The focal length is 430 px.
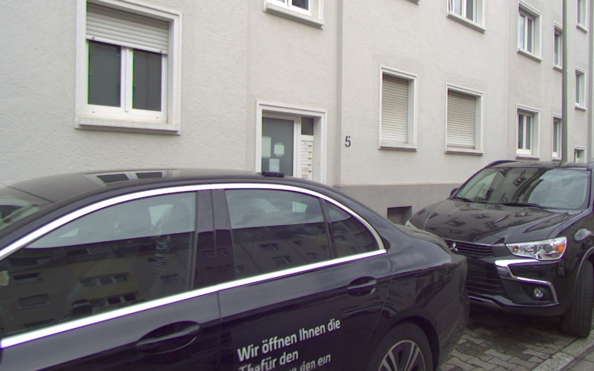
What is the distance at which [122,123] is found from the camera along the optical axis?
5311 mm

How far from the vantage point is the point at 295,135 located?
7.60 m

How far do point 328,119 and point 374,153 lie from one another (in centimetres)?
129

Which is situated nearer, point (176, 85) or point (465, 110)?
point (176, 85)

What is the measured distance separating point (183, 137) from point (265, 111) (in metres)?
1.70

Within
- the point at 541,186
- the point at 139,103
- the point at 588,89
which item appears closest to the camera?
the point at 139,103

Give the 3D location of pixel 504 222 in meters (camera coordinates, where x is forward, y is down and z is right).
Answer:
(4.13, 0.33, 1.96)

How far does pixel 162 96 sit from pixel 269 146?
2056 mm

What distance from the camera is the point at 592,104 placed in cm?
1777

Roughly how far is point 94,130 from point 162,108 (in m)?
1.04

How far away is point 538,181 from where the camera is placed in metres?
6.63

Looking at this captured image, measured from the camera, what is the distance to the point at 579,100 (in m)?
17.3

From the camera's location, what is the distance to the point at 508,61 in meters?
12.5

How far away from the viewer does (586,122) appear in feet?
57.1

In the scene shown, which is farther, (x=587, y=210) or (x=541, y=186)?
(x=541, y=186)

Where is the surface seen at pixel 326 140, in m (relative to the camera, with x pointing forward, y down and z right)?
(7.80, -0.79, 0.52)

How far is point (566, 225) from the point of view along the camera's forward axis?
13.1ft

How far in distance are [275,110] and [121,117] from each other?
2.53m

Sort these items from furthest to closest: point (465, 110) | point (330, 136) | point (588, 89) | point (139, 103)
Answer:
point (588, 89), point (465, 110), point (330, 136), point (139, 103)

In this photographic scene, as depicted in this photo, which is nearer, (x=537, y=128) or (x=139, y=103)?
(x=139, y=103)

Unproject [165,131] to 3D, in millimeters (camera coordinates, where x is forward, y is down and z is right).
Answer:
(5762, -691, -1756)

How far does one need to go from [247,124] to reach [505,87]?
27.9 ft

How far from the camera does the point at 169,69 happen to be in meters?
5.86
